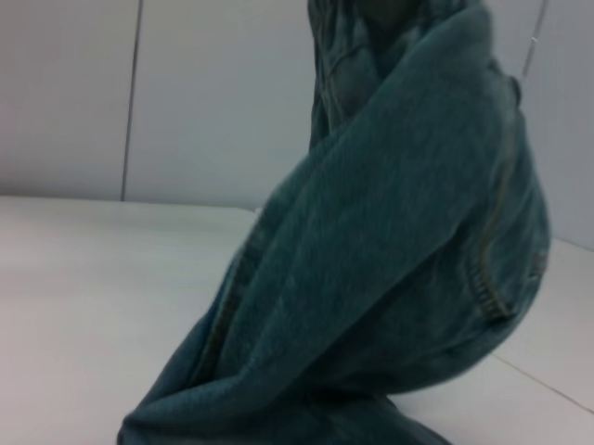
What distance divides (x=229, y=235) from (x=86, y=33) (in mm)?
294

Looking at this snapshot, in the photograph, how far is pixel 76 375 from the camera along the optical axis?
1.158ft

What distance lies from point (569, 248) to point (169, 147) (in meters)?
0.706

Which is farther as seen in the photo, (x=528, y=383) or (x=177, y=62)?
(x=177, y=62)

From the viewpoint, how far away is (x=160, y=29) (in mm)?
711

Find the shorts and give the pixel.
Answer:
(389,268)

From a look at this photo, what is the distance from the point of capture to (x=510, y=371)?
47.8 cm

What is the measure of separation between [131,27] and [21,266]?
0.342 m

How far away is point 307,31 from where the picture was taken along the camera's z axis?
31.78 inches

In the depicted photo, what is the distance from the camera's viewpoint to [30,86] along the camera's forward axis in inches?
26.33

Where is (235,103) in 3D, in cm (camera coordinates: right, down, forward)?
(-9.6, -17.1, 79.7)

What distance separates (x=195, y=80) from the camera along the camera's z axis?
29.81 inches

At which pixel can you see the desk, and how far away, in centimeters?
[83, 306], 44.7 centimeters

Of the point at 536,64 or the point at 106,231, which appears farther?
the point at 536,64

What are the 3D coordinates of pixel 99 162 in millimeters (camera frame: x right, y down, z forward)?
(-267, -80, 742)

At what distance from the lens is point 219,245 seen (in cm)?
66.7

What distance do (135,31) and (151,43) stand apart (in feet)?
0.075

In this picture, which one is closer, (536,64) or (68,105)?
(68,105)

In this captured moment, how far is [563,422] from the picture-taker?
0.407m
